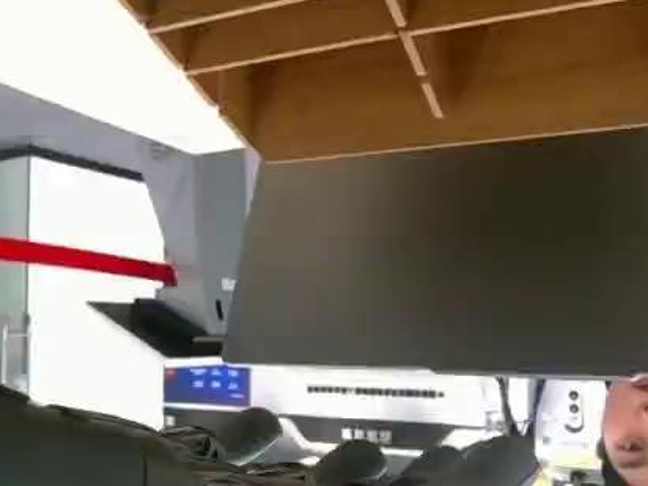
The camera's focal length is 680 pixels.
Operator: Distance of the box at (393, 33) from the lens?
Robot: 27.1 cm.
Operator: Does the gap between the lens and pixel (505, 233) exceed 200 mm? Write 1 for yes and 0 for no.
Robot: 1
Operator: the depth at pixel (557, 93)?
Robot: 28.4 cm.
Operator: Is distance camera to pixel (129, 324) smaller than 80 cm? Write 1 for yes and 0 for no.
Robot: 0
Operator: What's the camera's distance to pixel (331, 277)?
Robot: 39.3 cm.
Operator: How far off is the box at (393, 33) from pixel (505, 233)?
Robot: 13.5 cm.
